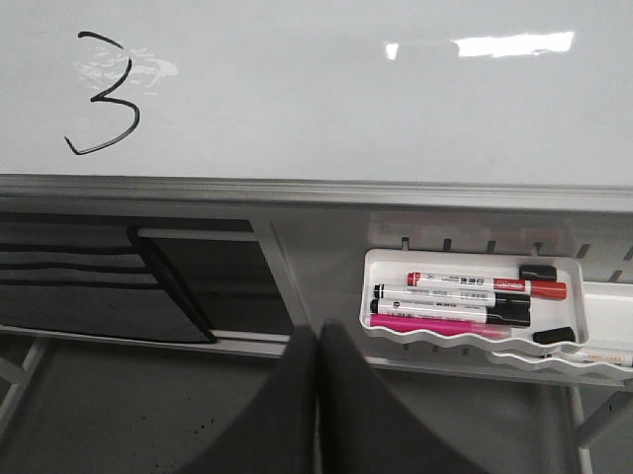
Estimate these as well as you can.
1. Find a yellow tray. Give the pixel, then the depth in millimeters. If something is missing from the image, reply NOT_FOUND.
NOT_FOUND
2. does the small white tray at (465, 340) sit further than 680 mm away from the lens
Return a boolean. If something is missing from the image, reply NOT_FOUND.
false
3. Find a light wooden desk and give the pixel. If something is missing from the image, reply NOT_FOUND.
NOT_FOUND
